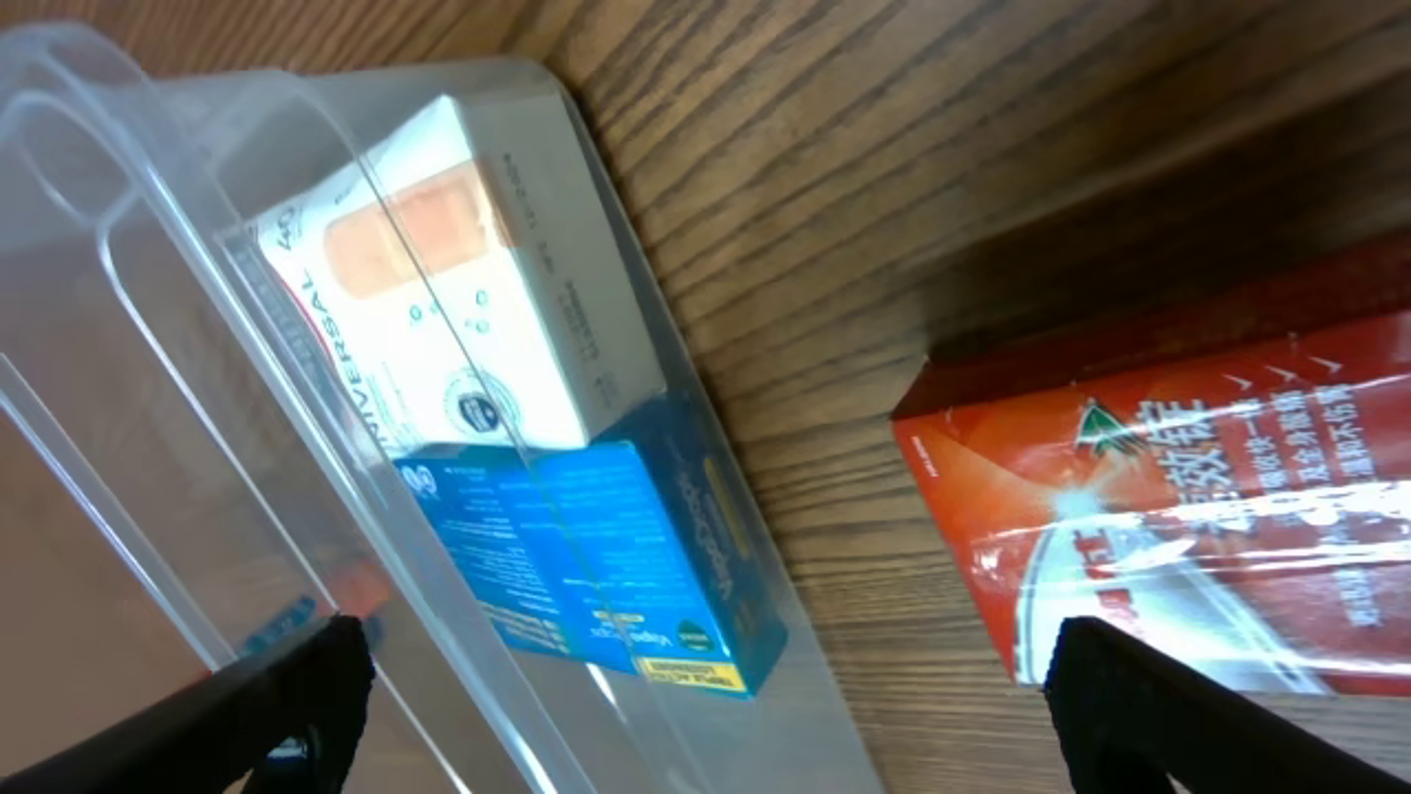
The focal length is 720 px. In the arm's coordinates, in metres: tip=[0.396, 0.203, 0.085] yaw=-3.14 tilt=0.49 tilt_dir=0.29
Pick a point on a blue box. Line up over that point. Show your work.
Blue box: at (596, 539)
Spot straight below the gripper: (886, 353)
Error right in the picture ≈ -0.059 m
Error up in the picture ≈ -0.052 m
Picture right, in the arm's axes = (cos(yaw), sin(yaw)) = (cos(-3.14), sin(-3.14)) = (-1.000, -0.002)
Picture up, in the arm's axes = (-sin(yaw), cos(yaw)) = (0.002, -1.000)
Move = error right * picture right + error up * picture up = -0.059 * (-1.000, -0.002) + (-0.052) * (0.002, -1.000) = (0.059, 0.052) m
Goal = tip + move = (0.396, 0.203) + (0.059, 0.052) = (0.455, 0.255) m
Length of the move = sqrt(0.059^2 + 0.052^2) = 0.079 m
Lined up to begin with (within 0.02 m)? 0.079 >= 0.02, so no
